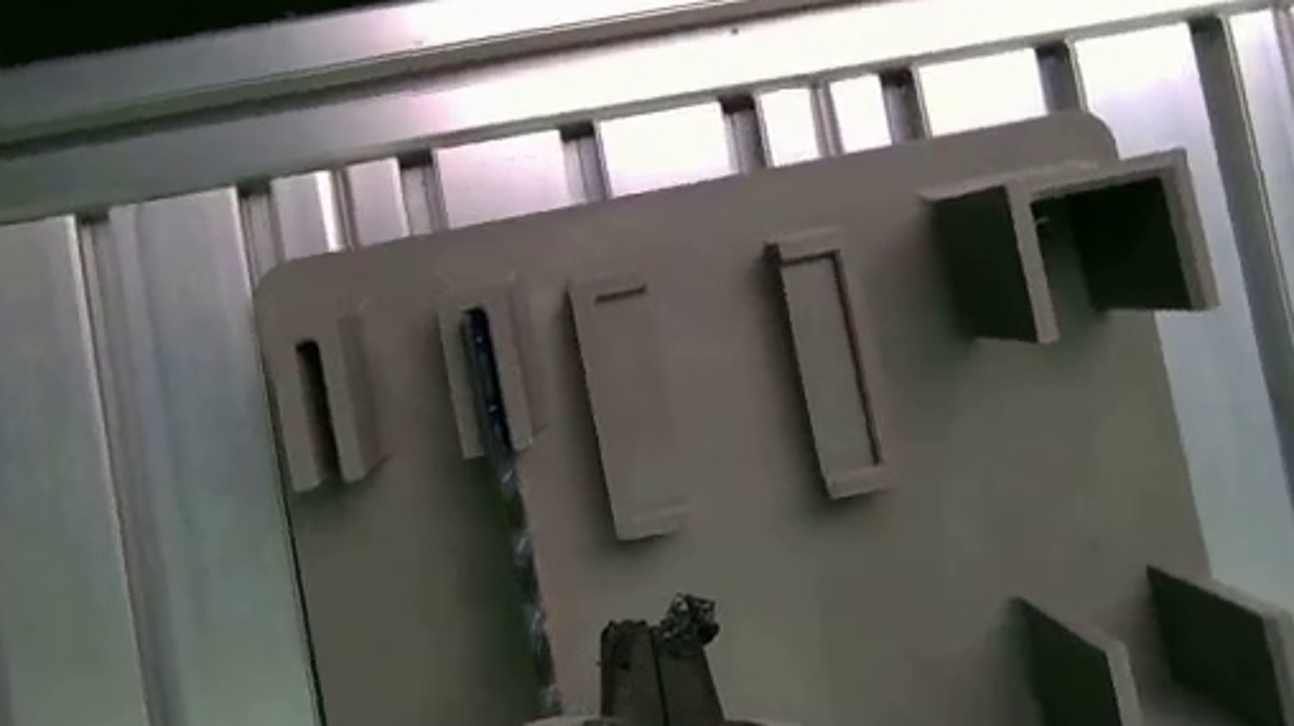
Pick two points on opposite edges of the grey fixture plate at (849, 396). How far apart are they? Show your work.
Physical size: about 20.8 cm
Edge pixels: (310, 627), (1184, 460)
Apparent size = sqrt((1184 - 310)^2 + (627 - 460)^2) = 890 px
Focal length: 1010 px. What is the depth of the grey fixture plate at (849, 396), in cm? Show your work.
Depth = focal length * physical size / apparent size = 1010 * 20.8 / 890 = 23.6 cm
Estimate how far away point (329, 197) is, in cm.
24.1
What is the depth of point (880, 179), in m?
0.239
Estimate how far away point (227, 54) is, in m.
0.241
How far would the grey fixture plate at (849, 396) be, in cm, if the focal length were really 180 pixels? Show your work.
Depth = focal length * physical size / apparent size = 180 * 20.8 / 890 = 4.2 cm
